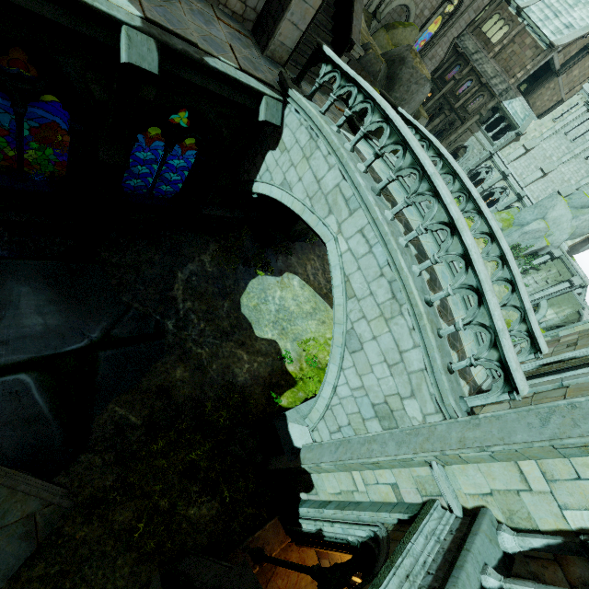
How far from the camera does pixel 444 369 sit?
5.66 metres

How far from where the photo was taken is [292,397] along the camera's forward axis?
1057 centimetres

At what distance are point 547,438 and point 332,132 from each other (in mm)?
7061

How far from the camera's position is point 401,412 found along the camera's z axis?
20.9ft

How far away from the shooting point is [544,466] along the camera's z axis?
4492 mm

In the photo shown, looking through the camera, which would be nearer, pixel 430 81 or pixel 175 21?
pixel 175 21

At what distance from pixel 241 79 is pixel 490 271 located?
34.6 metres

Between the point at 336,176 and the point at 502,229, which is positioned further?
the point at 502,229

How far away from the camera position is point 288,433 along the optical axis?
8.25 metres

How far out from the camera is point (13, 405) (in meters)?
6.82

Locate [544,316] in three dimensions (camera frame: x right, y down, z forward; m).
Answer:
(28.69, 2.48, 33.81)

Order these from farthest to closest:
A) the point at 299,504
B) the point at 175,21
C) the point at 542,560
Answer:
the point at 299,504 > the point at 175,21 > the point at 542,560

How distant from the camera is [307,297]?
14.0 metres

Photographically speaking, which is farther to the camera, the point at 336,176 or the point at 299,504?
the point at 299,504

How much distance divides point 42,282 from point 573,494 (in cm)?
1226

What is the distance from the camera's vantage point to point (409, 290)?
5852 mm

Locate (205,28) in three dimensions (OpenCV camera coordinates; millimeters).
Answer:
(-2081, -6223, 6902)

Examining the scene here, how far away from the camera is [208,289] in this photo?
11.0 meters

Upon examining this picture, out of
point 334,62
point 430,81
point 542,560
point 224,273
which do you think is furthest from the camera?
point 430,81

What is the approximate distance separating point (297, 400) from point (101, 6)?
35.5ft

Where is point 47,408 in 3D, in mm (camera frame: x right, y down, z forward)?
(-6008, 2763, 7160)

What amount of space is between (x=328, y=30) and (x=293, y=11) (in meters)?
2.76

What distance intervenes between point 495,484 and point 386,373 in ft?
8.35
